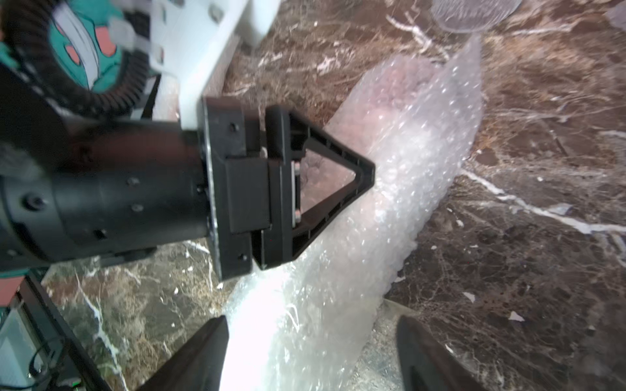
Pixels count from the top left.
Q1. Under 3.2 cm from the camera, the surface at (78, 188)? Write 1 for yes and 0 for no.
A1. 0

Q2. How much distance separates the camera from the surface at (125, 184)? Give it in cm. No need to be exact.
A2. 8 cm

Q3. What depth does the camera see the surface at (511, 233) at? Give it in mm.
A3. 171 mm

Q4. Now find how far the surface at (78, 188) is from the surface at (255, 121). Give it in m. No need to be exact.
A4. 0.07 m

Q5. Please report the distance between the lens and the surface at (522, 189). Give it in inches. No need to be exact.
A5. 7 in

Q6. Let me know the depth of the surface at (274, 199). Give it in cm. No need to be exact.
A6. 9 cm

